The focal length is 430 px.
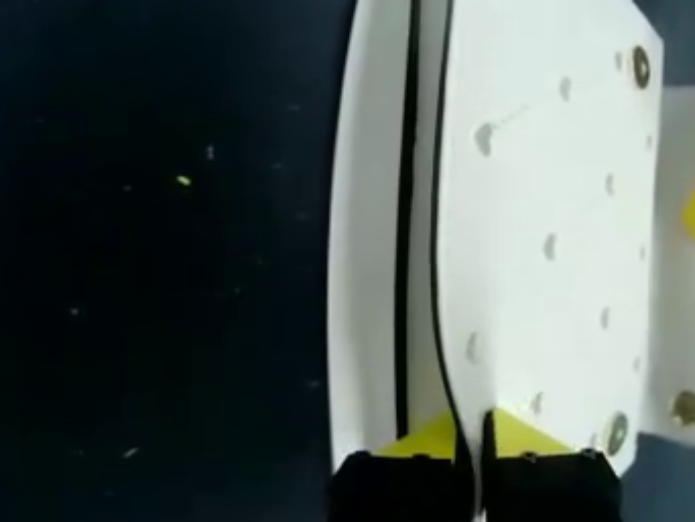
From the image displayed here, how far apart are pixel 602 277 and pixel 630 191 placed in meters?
0.037

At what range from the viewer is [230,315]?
0.118 m

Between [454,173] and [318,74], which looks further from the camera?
[318,74]

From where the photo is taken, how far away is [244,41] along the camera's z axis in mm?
116

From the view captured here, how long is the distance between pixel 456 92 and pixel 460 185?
21 mm

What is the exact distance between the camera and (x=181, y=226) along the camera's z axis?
11.2 centimetres

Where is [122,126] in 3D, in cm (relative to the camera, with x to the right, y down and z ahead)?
(-6.4, -3.4, 10.3)

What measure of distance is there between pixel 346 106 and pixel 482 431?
0.103 metres

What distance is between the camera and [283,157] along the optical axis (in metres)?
0.124

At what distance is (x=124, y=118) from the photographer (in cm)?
10.3

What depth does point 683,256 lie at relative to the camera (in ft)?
0.492

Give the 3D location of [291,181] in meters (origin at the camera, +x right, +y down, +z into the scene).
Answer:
(-0.017, -0.023, 0.125)

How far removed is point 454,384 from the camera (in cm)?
9.4

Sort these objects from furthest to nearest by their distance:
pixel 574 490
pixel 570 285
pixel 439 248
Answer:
pixel 570 285 > pixel 439 248 > pixel 574 490

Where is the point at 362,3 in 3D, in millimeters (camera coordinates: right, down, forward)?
(0, -88, 130)

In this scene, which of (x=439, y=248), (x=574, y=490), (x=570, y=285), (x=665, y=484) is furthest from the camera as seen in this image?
(x=665, y=484)

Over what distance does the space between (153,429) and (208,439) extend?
0.017 meters

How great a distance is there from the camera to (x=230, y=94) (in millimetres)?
116

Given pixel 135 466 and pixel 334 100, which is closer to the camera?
pixel 135 466

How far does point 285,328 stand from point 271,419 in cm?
2.8

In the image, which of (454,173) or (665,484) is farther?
(665,484)

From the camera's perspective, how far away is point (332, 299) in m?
0.131

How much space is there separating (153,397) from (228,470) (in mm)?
31
